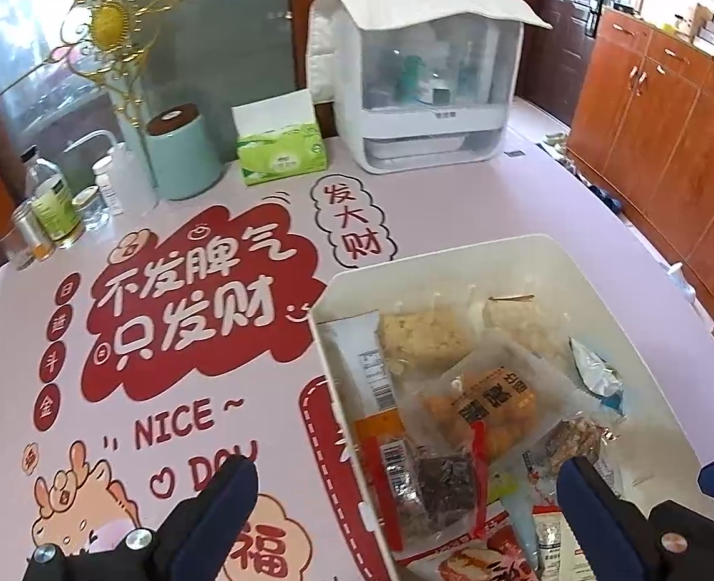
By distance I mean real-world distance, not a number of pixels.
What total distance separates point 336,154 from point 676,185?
1.659m

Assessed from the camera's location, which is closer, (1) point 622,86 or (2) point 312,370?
(2) point 312,370

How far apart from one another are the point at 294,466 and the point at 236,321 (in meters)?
0.173

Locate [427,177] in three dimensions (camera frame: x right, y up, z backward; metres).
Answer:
(0.103, 0.175, -0.564)

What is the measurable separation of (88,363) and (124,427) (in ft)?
0.386

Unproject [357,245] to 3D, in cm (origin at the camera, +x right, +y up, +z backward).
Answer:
(0.1, 5.4, -46.7)

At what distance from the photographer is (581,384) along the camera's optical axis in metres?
0.284

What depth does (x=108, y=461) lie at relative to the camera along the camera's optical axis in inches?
11.77

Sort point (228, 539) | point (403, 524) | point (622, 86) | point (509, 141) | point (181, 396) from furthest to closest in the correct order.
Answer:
point (622, 86)
point (509, 141)
point (181, 396)
point (403, 524)
point (228, 539)

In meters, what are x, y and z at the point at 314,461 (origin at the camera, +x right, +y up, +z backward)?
(-0.038, -0.141, -0.297)

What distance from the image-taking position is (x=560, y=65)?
2.261 meters

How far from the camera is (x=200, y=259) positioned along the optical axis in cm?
47.3

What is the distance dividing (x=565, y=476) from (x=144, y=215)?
657mm

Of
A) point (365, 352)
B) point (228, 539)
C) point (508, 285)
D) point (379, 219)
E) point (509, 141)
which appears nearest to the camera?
point (228, 539)

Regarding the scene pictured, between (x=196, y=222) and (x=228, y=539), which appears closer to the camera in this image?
(x=228, y=539)

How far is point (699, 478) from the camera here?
12.2 centimetres

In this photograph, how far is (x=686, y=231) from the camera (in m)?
1.286

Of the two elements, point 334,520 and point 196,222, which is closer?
point 334,520

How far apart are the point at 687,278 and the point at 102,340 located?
6.902 ft

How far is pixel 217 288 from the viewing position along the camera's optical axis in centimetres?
43.6

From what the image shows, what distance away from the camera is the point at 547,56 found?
2.347 m

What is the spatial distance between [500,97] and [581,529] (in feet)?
1.913

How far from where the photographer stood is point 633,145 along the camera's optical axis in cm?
147.7
